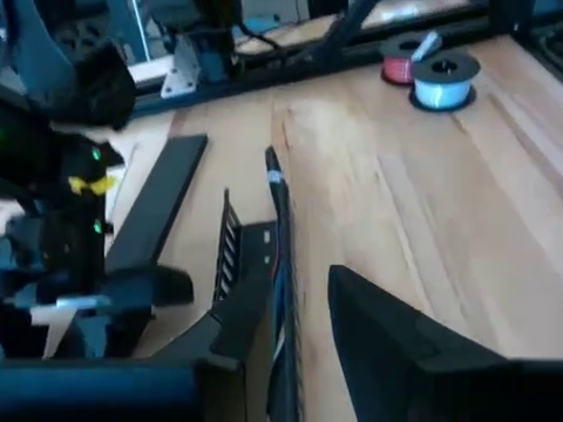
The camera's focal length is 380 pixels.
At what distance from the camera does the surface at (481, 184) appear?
13.0 inches
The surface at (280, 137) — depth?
17.1 inches
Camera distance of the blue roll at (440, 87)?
15.3 inches
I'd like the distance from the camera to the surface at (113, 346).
10.1 inches
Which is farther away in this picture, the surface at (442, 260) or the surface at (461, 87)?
The surface at (461, 87)
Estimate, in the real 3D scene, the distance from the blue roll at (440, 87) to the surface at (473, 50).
5.2 inches
